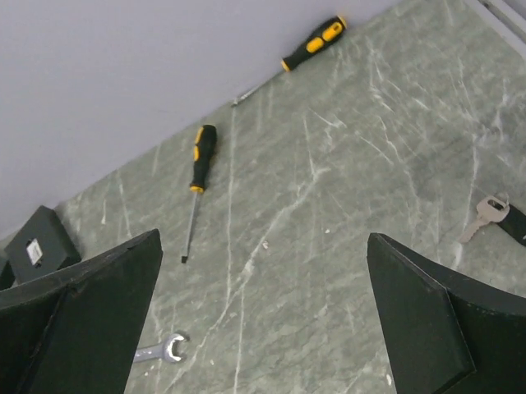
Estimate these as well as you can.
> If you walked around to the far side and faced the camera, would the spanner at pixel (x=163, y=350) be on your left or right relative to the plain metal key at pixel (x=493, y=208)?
right
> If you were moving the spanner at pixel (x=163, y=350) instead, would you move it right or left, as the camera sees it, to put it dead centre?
right
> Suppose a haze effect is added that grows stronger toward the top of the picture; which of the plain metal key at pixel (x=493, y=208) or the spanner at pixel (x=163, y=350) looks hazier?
the plain metal key
